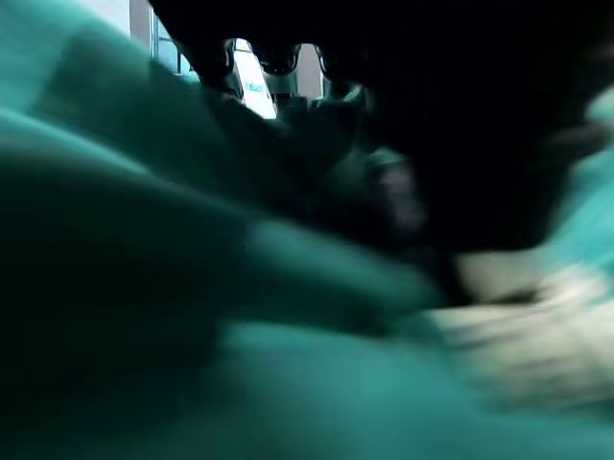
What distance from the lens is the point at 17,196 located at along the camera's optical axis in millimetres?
46

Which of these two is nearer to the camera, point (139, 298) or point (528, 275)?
point (139, 298)

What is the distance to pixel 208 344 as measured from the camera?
0.204 feet

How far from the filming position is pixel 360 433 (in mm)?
56

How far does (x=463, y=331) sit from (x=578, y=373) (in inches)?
1.10

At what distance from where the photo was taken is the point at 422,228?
0.090m

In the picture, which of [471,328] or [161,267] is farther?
[471,328]

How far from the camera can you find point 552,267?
0.101 meters

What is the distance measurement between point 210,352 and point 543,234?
0.100m

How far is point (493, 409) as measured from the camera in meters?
0.067

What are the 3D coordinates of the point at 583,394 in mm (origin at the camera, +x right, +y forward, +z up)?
(66, 71, -38)

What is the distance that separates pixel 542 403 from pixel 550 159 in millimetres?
59

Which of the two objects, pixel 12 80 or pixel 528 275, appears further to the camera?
pixel 528 275

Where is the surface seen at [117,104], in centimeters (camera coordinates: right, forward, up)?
(-4.2, 6.2, 2.9)

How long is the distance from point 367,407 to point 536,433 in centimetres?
3.8

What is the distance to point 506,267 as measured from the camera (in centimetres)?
9.4

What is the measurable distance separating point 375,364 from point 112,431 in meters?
0.052

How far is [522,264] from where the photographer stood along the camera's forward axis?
93 millimetres

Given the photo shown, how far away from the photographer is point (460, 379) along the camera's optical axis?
72mm

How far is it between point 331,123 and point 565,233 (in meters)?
0.102

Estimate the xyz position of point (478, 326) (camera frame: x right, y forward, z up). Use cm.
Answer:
(4.8, 8.5, -2.6)
